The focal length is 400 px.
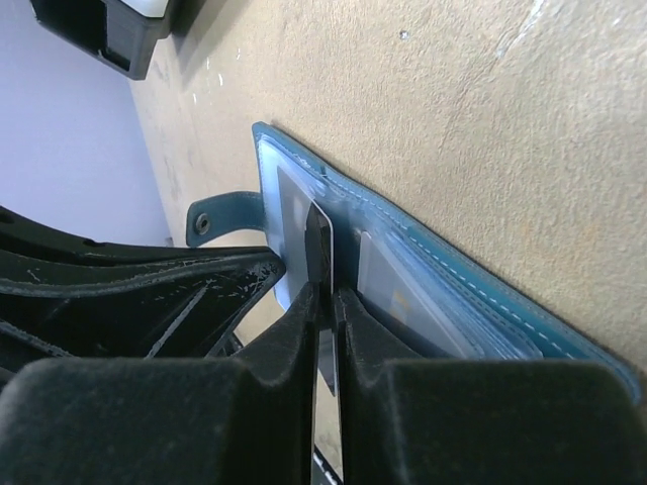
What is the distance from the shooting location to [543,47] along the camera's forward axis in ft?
0.216

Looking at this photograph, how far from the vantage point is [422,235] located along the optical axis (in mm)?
101

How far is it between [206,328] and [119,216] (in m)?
0.591

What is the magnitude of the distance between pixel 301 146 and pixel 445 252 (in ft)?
0.257

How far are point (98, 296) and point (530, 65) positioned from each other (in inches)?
6.03

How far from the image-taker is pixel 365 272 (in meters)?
0.128

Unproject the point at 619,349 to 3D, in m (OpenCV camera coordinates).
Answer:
(0.051, 0.018, 0.069)

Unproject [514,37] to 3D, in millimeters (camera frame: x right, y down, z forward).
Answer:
(33, -37, 70)

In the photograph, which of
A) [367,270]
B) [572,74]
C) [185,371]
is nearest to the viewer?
[185,371]

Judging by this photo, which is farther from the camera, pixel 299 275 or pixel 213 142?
pixel 213 142

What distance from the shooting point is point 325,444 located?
0.821 ft

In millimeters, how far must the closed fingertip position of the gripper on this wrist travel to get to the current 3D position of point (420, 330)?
48

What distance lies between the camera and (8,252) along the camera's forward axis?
13.9 cm

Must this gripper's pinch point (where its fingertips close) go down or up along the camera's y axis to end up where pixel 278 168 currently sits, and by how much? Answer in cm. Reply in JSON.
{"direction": "up", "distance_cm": 4.8}

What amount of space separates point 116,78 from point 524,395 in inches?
28.99

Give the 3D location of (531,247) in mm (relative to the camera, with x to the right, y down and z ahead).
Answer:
(40, 0, 79)

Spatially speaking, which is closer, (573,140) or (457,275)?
(573,140)

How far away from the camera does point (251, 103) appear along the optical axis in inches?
7.39

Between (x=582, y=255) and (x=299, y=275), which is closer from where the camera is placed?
(x=582, y=255)

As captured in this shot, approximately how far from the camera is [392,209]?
0.110m

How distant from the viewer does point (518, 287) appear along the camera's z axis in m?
0.084

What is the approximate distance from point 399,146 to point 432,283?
0.037 m

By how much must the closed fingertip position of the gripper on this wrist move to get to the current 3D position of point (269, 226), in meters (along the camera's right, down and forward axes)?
(-0.028, -0.026, 0.041)

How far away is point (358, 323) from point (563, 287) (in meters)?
0.047

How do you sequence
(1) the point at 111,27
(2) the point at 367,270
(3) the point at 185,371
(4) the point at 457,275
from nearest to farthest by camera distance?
(3) the point at 185,371 < (4) the point at 457,275 < (2) the point at 367,270 < (1) the point at 111,27

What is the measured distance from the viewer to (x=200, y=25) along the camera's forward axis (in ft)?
0.723

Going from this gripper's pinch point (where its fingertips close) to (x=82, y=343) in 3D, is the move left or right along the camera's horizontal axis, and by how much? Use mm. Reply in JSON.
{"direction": "left", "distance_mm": 93}
